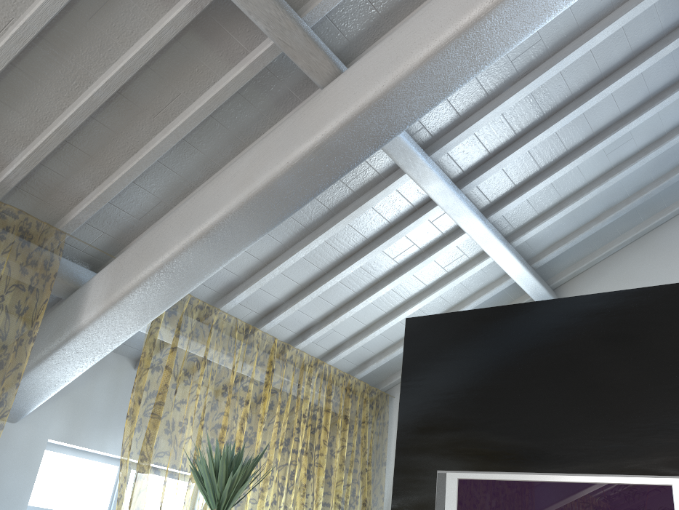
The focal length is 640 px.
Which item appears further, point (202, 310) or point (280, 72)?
point (202, 310)

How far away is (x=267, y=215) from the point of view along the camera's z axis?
3.31m

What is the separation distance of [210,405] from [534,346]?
7753 mm

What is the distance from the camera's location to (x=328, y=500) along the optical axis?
1203 cm

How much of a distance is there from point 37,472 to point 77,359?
3.14 ft

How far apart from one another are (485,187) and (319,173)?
1.68 m

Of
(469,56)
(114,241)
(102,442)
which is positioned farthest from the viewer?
(102,442)

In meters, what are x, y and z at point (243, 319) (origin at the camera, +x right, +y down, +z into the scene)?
(-0.72, 0.49, 4.86)

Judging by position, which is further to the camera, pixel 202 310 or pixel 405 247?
pixel 202 310

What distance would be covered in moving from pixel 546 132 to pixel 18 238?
7374 mm

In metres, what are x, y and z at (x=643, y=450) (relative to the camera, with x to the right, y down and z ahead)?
(1.47, 0.95, 3.13)

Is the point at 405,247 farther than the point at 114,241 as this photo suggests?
Yes

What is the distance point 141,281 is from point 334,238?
1457mm

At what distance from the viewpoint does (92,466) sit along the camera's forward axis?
464 centimetres

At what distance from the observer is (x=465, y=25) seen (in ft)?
9.13

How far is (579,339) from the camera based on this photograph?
3542mm

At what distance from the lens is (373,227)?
176 inches

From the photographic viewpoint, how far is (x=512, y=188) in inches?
179

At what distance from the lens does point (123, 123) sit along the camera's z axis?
3.36 m

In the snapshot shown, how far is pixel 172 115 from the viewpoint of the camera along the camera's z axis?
340 centimetres

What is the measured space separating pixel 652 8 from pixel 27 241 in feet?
26.5

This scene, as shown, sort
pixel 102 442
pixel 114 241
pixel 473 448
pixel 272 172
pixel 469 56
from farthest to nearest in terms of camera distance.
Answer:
1. pixel 102 442
2. pixel 114 241
3. pixel 473 448
4. pixel 272 172
5. pixel 469 56

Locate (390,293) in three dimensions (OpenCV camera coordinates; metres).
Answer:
(0.40, 0.30, 5.09)
